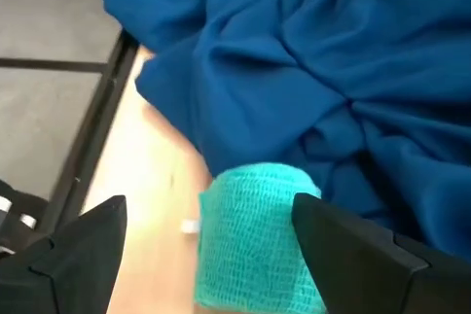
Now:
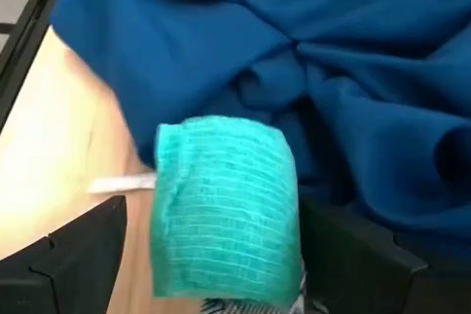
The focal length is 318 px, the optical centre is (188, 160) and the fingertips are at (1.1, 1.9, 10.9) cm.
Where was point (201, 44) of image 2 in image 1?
[272, 105]
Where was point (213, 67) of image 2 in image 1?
[284, 125]
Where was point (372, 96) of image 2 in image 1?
[430, 155]
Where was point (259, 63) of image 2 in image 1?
[322, 121]
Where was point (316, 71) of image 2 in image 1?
[372, 128]
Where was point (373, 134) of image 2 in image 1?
[434, 189]
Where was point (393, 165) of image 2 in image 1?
[454, 216]
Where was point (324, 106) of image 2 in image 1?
[385, 161]
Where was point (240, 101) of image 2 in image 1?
[305, 152]
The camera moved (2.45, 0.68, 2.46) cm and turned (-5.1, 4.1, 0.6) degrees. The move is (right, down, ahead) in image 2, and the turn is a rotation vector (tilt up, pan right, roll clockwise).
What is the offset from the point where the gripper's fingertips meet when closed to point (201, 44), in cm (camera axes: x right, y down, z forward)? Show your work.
Same point in image 1: (272, 105)
Lens distortion: small
With the camera's turn undone = (272, 105) rotated by (5.1, -4.1, -0.6) degrees = (249, 76)
Parallax in x = 249 - 201 = 48 px
Pixels from centre = 249 - 188 = 61 px
Depth = (focal length * move right - pixels from centre * move ahead) / parallax = (318 * 2.45 - 61 * 2.46) / 48 = (779.1 - 150.06) / 48 = 629.04 / 48 = 13.1 cm
Right of the camera = (x - centre x) * depth / focal length = (201 - 188) * 13.1 / 318 = 0.5 cm
Down from the camera = (y - centre y) * depth / focal length = (44 - 160) * 13.1 / 318 = -4.8 cm
From the fingertips = (right, down, depth) - fingertips = (0.5, -4.8, 13.1) - (1.1, 1.9, 10.9) = (-0.6, -6.7, 2.2) cm
Between the fingers? no
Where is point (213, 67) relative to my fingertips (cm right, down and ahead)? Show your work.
Same point in image 1: (284, 125)
Lens distortion: small
With the camera's turn undone = (284, 125) rotated by (5.1, -4.1, -0.6) degrees = (260, 96)
Parallax in x = 260 - 213 = 47 px
Pixels from centre = 260 - 188 = 72 px
Depth = (focal length * move right - pixels from centre * move ahead) / parallax = (318 * 2.45 - 72 * 2.46) / 47 = (779.1 - 177.12) / 47 = 601.98 / 47 = 12.8 cm
Right of the camera = (x - centre x) * depth / focal length = (213 - 188) * 12.8 / 318 = 1.0 cm
Down from the camera = (y - centre y) * depth / focal length = (67 - 160) * 12.8 / 318 = -3.7 cm
From the fingertips = (right, down, depth) - fingertips = (1.0, -3.7, 12.8) - (1.1, 1.9, 10.9) = (-0.1, -5.6, 1.9) cm
Between the fingers? no
